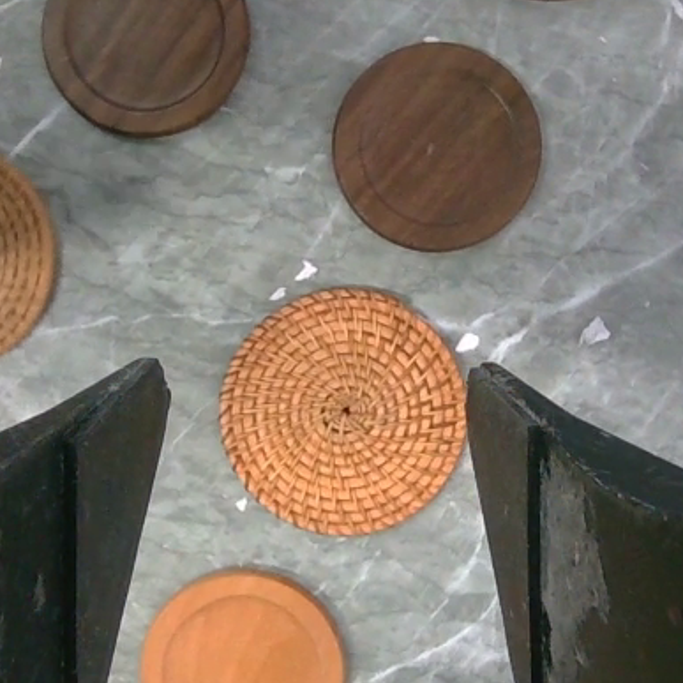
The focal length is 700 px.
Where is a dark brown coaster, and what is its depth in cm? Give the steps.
Pixel: (145, 22)
Edges: (43, 32), (249, 32)
Span in pixels = 249 - 43 = 206 px
Actual span: about 9.0 cm
Depth = focal length * actual span / span in pixels = 700 * 9.0 / 206 = 30.6 cm
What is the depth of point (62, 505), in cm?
9.5
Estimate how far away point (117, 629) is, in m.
0.118
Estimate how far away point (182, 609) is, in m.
0.303
